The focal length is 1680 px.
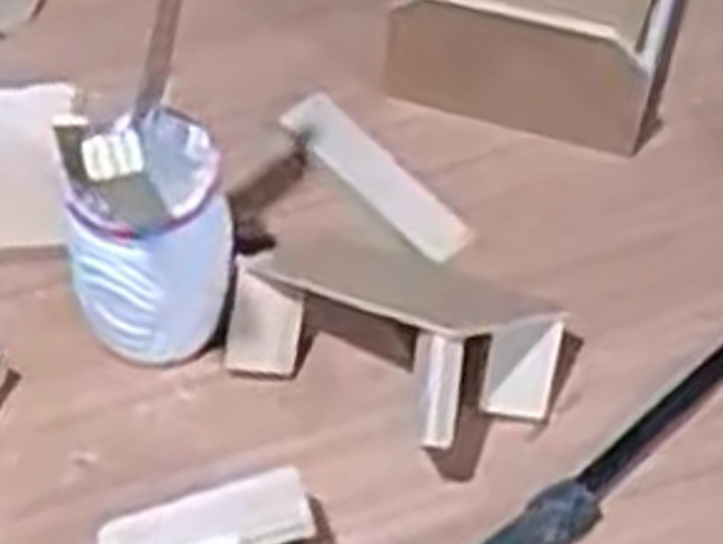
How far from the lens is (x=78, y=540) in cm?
65.1

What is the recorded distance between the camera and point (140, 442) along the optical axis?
0.684 metres

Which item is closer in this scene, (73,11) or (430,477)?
(430,477)

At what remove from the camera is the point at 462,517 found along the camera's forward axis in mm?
659

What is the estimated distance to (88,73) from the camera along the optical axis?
0.759 meters

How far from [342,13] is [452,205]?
0.442 ft

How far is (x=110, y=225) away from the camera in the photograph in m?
0.630

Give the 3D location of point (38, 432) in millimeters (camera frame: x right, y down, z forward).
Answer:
(-129, 64, 690)

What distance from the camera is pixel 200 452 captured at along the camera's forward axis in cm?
68.0

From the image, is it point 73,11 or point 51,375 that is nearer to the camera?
point 51,375

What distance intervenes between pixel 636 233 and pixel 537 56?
0.092m

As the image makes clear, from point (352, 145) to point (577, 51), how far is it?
0.110 metres

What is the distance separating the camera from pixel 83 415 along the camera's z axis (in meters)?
0.699

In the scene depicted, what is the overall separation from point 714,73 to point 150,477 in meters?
0.343

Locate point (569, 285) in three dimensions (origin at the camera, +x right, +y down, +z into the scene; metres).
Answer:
(0.091, 0.006, 0.730)

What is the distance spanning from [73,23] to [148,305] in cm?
18.4

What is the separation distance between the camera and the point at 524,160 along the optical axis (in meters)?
0.767

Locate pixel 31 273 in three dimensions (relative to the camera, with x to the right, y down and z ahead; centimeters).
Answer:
(-13.9, 0.0, 72.3)

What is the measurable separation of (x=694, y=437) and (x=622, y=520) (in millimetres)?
55

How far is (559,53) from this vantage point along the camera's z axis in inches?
28.88

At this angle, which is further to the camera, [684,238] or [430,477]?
[684,238]
